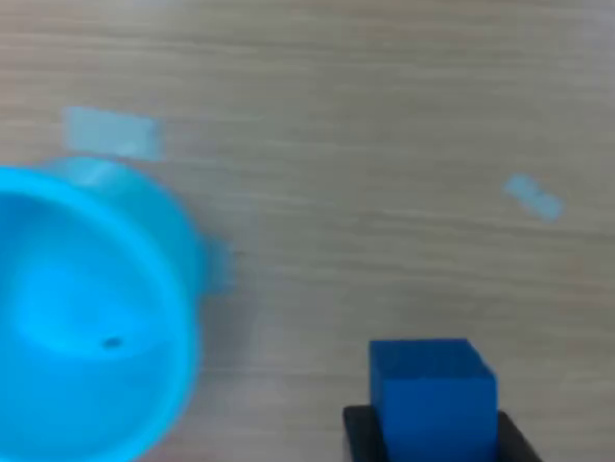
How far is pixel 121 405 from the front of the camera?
218 millimetres

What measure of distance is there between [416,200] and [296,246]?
1.96 inches

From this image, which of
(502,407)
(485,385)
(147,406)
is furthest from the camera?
(502,407)

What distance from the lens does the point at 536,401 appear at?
271 mm

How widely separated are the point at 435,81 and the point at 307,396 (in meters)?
0.138

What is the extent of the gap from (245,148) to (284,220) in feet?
0.103

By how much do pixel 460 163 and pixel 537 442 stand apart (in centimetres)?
12.7

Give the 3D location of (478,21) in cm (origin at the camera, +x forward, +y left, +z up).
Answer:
(22.6, -6.0, 7.4)

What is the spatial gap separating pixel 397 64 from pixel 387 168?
1.50 inches

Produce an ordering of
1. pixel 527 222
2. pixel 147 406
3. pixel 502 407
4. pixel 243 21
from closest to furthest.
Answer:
pixel 147 406
pixel 243 21
pixel 527 222
pixel 502 407

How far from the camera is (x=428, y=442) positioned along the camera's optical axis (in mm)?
139

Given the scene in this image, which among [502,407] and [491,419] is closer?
[491,419]

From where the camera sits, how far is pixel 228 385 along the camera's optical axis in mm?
270

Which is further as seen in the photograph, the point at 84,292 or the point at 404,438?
the point at 84,292

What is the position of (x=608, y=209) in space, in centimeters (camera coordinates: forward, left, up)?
(24.6, -11.4, 0.8)

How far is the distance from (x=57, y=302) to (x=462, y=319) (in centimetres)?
16.1

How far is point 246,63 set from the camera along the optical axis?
0.756 feet

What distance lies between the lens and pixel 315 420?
274 millimetres

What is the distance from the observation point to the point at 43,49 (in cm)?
22.9

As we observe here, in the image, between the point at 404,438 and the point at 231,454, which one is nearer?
the point at 404,438

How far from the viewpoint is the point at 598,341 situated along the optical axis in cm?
26.2

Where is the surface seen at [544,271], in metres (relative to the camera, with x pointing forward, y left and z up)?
(0.254, -0.093, -0.016)

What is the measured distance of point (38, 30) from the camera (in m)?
0.228
